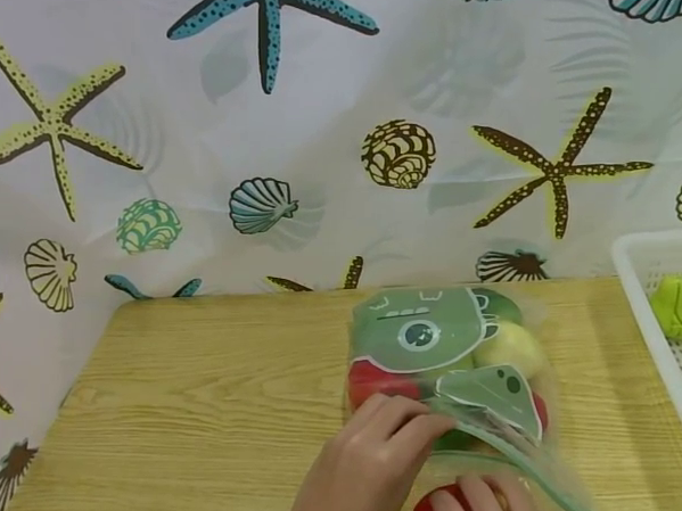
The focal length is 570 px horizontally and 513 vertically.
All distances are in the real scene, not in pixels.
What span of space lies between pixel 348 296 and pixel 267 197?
0.679 ft

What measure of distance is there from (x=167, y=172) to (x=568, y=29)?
1.513 feet

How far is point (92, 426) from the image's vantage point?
67.0cm

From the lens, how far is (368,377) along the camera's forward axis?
59.8 centimetres

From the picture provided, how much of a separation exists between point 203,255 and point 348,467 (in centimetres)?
45.9

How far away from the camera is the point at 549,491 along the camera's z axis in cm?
43.3

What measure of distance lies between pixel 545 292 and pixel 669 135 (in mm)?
254

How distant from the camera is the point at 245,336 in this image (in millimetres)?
753

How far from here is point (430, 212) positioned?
0.691 metres

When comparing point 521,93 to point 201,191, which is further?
point 201,191

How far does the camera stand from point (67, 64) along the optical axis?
0.570 meters

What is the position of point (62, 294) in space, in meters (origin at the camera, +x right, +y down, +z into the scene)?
(-0.345, 0.053, 0.710)

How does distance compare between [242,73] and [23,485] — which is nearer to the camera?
[242,73]

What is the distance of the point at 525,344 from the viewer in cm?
60.6

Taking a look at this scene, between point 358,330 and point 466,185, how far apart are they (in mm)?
223

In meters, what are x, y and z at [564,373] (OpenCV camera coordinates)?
(0.246, 0.144, 0.640)

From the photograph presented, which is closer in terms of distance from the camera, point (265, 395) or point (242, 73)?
point (242, 73)

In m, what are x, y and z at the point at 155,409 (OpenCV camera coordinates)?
(-0.215, 0.197, 0.672)

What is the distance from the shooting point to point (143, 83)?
0.592 m

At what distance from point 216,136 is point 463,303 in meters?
0.344

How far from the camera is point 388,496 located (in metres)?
0.380
